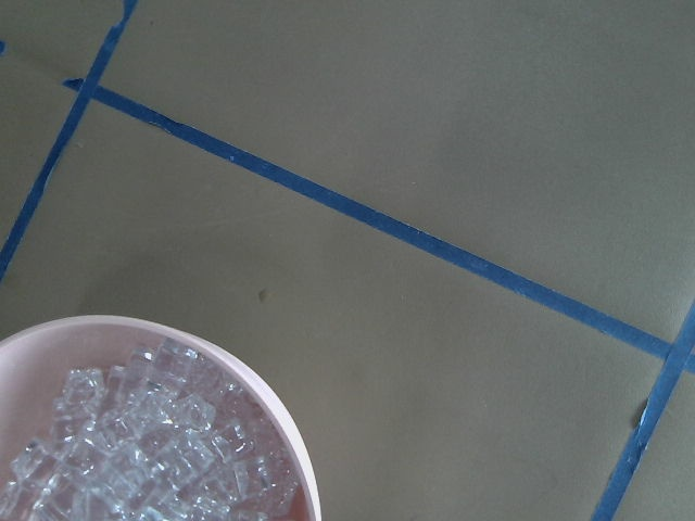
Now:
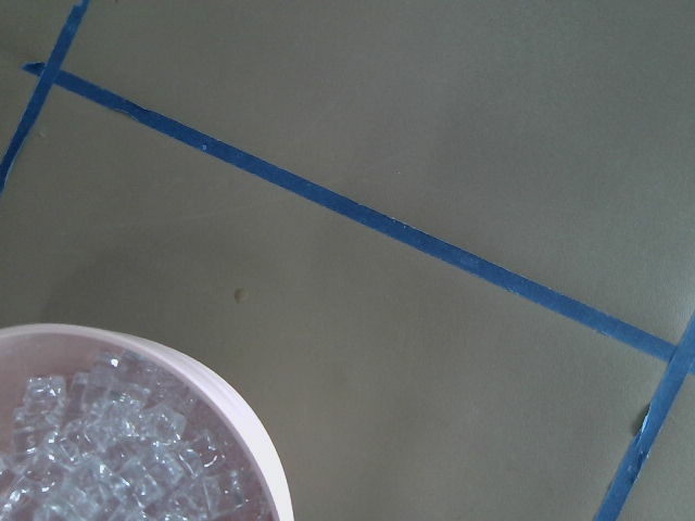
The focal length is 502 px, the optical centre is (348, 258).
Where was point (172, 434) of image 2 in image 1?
[203, 422]
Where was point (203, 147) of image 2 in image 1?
[231, 157]
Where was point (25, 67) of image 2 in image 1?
[65, 83]
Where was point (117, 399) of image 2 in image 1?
[153, 390]
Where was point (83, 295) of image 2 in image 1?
[116, 295]
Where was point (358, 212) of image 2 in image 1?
[375, 218]
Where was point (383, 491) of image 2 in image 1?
[398, 480]
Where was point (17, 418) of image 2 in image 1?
[58, 407]
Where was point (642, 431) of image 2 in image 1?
[640, 424]
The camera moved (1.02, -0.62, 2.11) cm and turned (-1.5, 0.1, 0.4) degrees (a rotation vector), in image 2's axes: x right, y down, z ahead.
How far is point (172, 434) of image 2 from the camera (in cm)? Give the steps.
Same point in image 1: (203, 422)
Lens distortion: small
With the camera's turn undone = (203, 422) rotated by (1.5, -0.1, -0.4) degrees = (204, 409)
Shift in x = 204 - 172 = 32 px
Pixels from centre = 204 - 348 = -144 px
Depth = (focal length * move right - pixels from centre * move ahead) / shift = (502 * 1.02 - (-144) * 2.11) / 32 = (512.04 - (-303.84)) / 32 = 815.88 / 32 = 25.5 cm
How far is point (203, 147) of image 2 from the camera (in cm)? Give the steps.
Same point in image 1: (231, 157)
Lens distortion: small
With the camera's turn undone = (231, 157) rotated by (1.5, -0.1, -0.4) degrees = (229, 144)
Shift in x = 229 - 203 = 26 px
Pixels from centre = 229 - 348 = -119 px
Depth = (focal length * move right - pixels from centre * move ahead) / shift = (502 * 1.02 - (-119) * 2.11) / 26 = (512.04 - (-251.09)) / 26 = 763.13 / 26 = 29.4 cm
